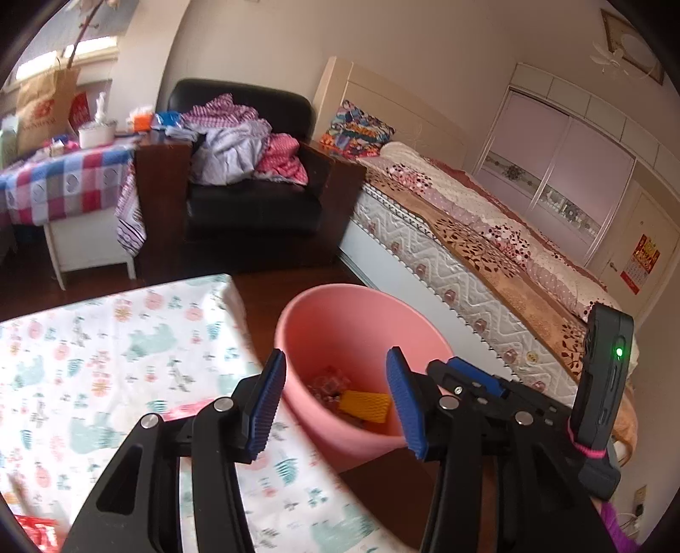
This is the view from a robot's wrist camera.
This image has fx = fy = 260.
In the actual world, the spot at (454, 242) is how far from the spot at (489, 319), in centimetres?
28.5
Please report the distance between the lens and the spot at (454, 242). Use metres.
0.822
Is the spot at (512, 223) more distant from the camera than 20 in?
Yes.
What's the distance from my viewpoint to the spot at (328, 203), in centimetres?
106.0
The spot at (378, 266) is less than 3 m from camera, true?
Yes.
